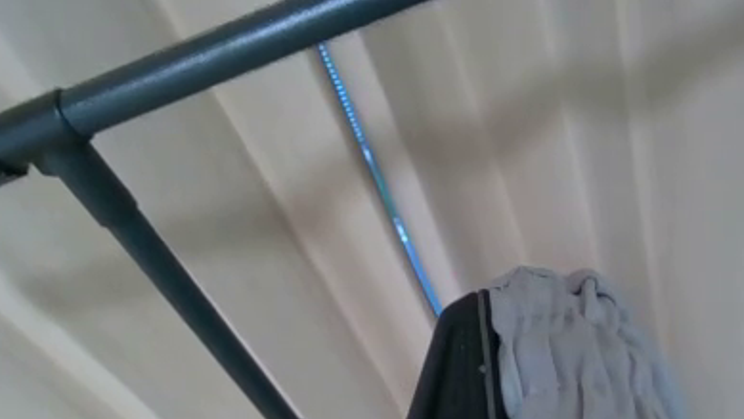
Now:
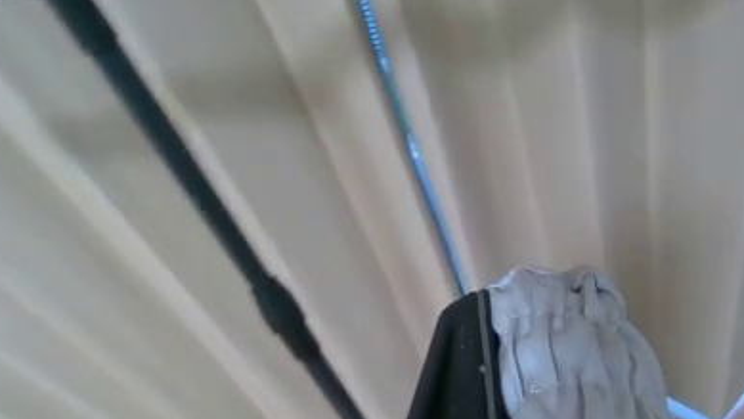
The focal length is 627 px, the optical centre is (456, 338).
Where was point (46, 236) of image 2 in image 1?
[25, 397]
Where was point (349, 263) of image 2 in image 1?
[350, 380]
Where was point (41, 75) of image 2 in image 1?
[16, 237]
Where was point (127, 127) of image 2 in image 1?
[110, 276]
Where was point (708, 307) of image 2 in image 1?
[722, 373]
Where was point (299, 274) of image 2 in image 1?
[301, 400]
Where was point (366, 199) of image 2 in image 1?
[365, 315]
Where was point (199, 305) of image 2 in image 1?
out of view
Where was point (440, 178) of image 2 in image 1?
[443, 286]
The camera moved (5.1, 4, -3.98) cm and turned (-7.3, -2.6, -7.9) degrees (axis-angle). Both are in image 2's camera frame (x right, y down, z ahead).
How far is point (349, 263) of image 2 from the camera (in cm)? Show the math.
In image 1: (350, 380)
Lens distortion: small
Without the rotation = (350, 380) rotated by (7.3, 2.6, 7.9) degrees = (380, 287)
Disparity in x = 380 - 349 = 31 px
Pixels from centre = 380 - 456 = -76 px
Depth = (focal length × move right - pixels from centre × move ahead) / disparity = (627 × 5.1 - (-76) × (-3.98)) / 31 = (3197.7 - 302.48) / 31 = 2895.22 / 31 = 93.4 cm
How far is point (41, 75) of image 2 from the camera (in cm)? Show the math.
In image 1: (16, 237)
Lens distortion: small
Without the rotation = (16, 237) rotated by (7.3, 2.6, 7.9) degrees = (66, 99)
Disparity in x = 66 - 41 = 25 px
Pixels from centre = 66 - 456 = -390 px
Depth = (focal length × move right - pixels from centre × move ahead) / disparity = (627 × 5.1 - (-390) × (-3.98)) / 25 = (3197.7 - 1552.2) / 25 = 1645.5 / 25 = 65.8 cm
